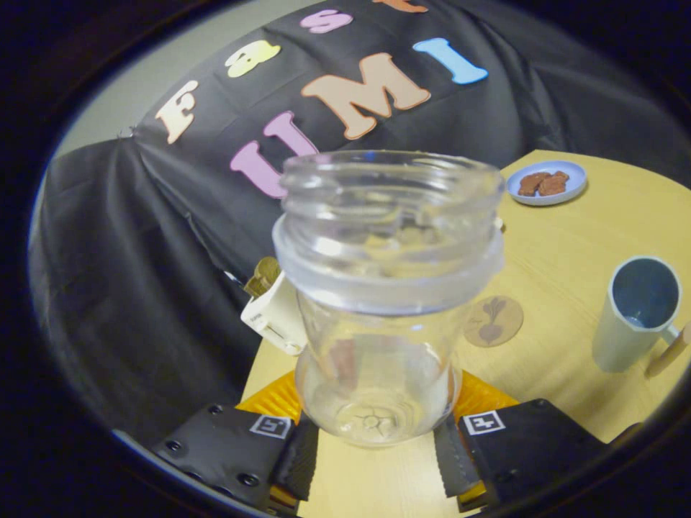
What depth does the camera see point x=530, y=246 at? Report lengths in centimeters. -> 29.4 centimeters
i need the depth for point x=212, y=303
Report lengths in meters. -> 0.771 meters
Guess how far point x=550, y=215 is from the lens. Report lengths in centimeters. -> 30.7 centimeters
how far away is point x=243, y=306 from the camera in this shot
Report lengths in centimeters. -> 85.1 centimeters
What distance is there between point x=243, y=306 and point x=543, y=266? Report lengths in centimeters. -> 93.1 centimeters
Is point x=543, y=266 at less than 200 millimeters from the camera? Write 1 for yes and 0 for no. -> 0
